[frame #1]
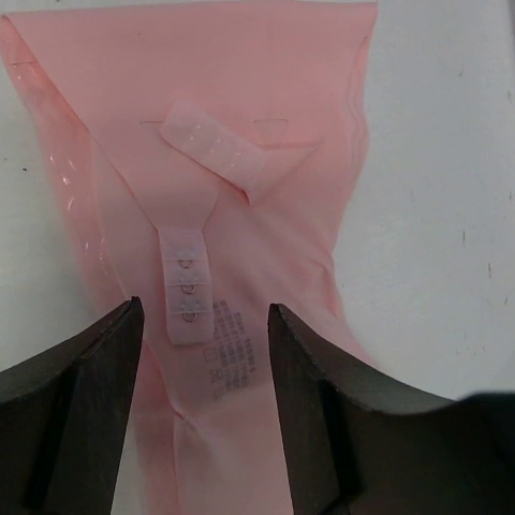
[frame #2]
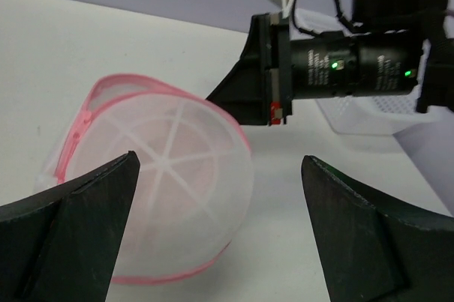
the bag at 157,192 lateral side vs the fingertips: left
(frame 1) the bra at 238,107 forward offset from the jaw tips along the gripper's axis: 10 cm
